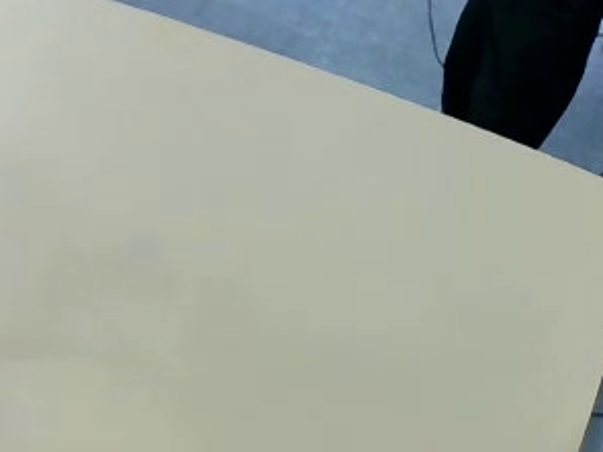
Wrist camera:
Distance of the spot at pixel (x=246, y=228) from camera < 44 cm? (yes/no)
no
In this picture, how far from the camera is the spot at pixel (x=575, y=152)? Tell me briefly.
Close to 185.2 cm.
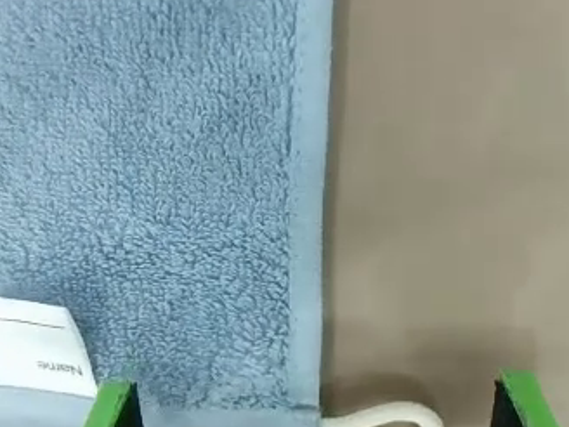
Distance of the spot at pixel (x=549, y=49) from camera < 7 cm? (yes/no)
no
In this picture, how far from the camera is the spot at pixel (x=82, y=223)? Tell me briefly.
Close to 14.2 cm.
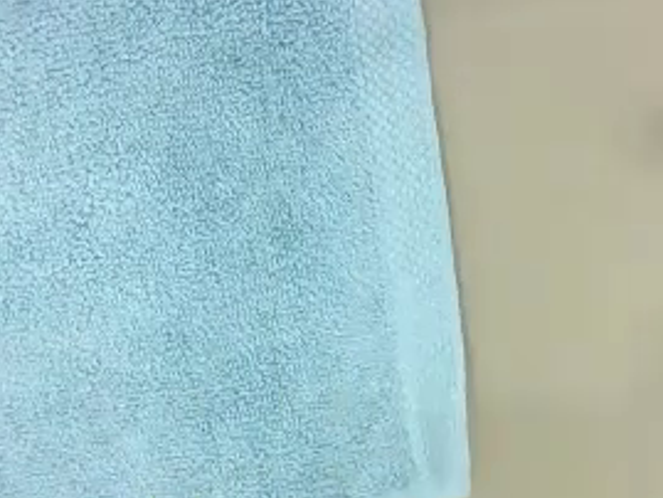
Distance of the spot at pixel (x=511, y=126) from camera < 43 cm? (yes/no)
yes
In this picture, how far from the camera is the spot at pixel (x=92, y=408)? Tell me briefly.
Close to 22.4 cm.
